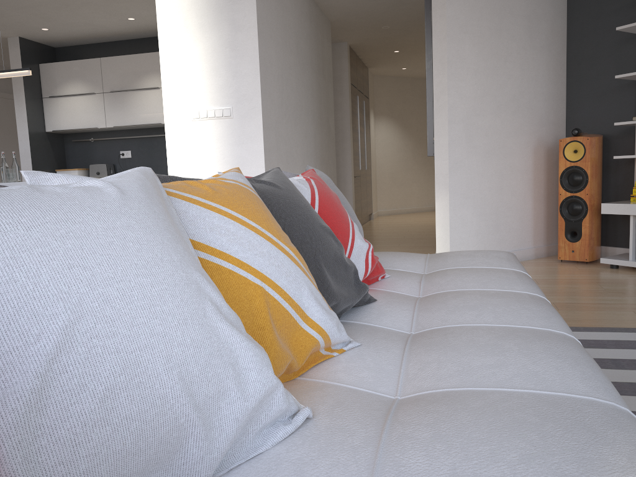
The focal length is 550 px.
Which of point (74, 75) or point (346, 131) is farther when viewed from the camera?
point (346, 131)

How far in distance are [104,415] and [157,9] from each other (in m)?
3.92

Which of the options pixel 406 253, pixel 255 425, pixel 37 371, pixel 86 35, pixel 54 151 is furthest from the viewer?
pixel 54 151

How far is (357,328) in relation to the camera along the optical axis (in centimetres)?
136

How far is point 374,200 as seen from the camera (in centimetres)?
960

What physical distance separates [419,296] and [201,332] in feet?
3.99

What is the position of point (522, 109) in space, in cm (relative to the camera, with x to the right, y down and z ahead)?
(170, -107, 457)

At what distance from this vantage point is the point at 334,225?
172 cm

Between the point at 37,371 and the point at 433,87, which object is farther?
the point at 433,87

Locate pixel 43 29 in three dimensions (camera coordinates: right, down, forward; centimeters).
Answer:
(-299, -227, 599)

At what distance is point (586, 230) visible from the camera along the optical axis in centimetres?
437

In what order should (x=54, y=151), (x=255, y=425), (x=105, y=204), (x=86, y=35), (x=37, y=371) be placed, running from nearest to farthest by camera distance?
(x=37, y=371)
(x=105, y=204)
(x=255, y=425)
(x=86, y=35)
(x=54, y=151)

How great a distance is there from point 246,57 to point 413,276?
2.42 meters

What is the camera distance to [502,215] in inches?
179

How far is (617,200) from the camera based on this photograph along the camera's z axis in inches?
179

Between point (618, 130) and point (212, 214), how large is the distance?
4455 mm

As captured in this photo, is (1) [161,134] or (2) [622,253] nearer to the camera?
(2) [622,253]

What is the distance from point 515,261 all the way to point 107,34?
5.70 metres

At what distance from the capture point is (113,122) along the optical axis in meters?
6.40

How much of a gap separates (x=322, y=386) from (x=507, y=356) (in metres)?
0.38

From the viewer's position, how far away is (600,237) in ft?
14.8

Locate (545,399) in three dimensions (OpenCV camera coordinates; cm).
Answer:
(38, 27, 91)

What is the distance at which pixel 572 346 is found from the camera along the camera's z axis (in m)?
1.20
